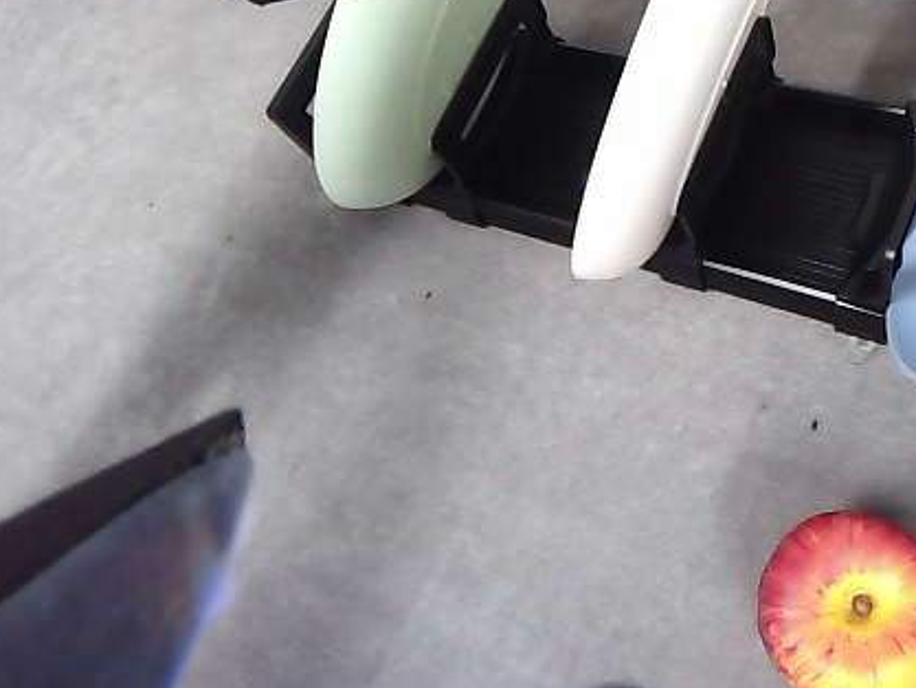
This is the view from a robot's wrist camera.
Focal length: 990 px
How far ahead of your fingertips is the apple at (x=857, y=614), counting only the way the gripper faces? 15.9 centimeters
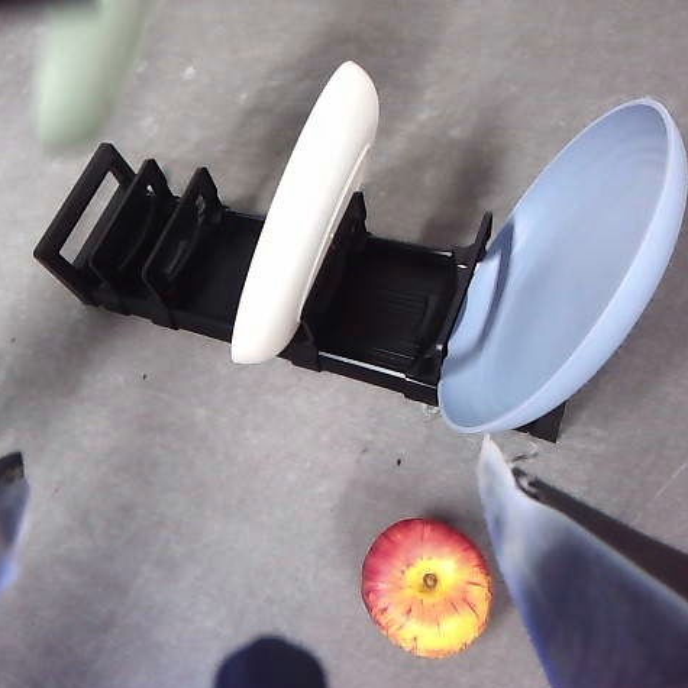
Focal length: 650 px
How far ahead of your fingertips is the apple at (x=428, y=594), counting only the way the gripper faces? 15.6 centimeters
